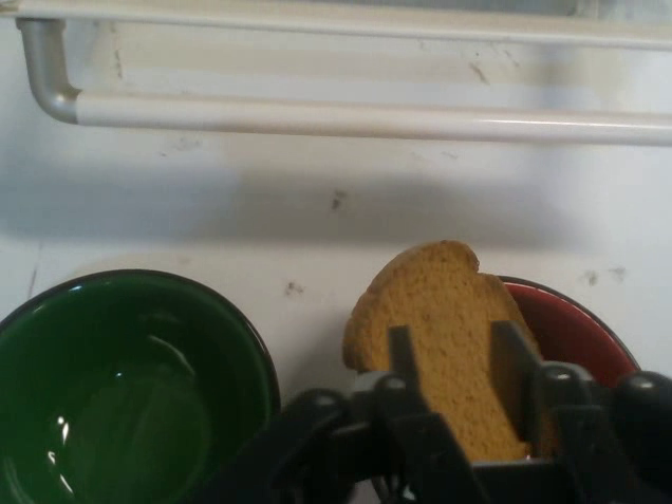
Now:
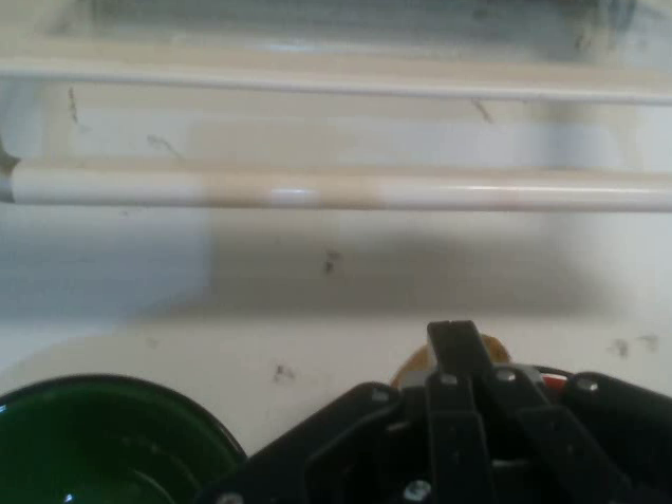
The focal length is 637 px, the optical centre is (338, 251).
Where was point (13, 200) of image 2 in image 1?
[77, 122]
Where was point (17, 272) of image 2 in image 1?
[72, 199]
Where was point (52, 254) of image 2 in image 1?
[101, 186]
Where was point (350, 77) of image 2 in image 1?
[346, 21]
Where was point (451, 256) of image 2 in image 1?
[444, 197]
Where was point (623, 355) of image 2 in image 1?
[593, 284]
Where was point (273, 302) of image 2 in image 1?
[286, 231]
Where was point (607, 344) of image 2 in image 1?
[578, 274]
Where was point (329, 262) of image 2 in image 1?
[336, 200]
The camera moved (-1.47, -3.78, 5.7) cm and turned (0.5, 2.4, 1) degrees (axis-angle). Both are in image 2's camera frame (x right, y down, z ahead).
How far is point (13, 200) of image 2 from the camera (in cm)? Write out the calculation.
Same point in image 1: (77, 122)
Lens distortion: small
Corrected for the turn = (77, 122) rotated by (-0.5, -2.4, -1) degrees = (44, 130)
Shift in y = 130 - 200 = -70 px
Pixels from centre = 130 - 251 = -121 px
Depth = (focal length * move down - pixels from centre * move ahead) / shift = (637 * (-3.78) - (-121) * 5.7) / (-70) = (-2407.86 - (-689.7)) / (-70) = -1718.16 / (-70) = 24.5 cm
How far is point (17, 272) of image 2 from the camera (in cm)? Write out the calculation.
Same point in image 1: (72, 199)
Lens distortion: small
Corrected for the turn = (72, 199) rotated by (-0.5, -2.4, -1) degrees = (39, 209)
Shift in y = 209 - 272 = -63 px
Pixels from centre = 209 - 251 = -42 px
Depth = (focal length * move down - pixels from centre * move ahead) / shift = (637 * (-3.78) - (-42) * 5.7) / (-63) = (-2407.86 - (-239.4)) / (-63) = -2168.46 / (-63) = 34.4 cm
